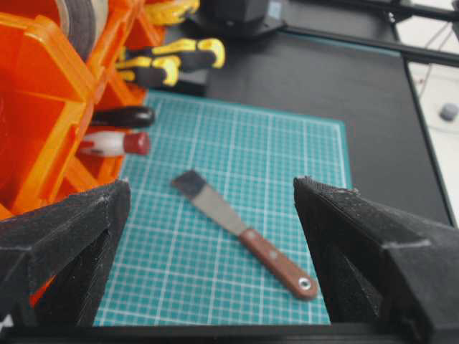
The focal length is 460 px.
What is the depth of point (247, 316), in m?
0.449
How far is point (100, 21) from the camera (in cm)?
32.4
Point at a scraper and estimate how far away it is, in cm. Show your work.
Pixel: (240, 230)
Endpoints: (181, 175), (314, 298)
Size in pixels = √((314 − 181)² + (298 − 175)²) = 181 px
Actual size ≈ 21.2 cm
Distance = focal length × actual size / size in pixels = 460 × 21.2 / 181 = 53.9 cm
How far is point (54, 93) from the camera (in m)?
0.298
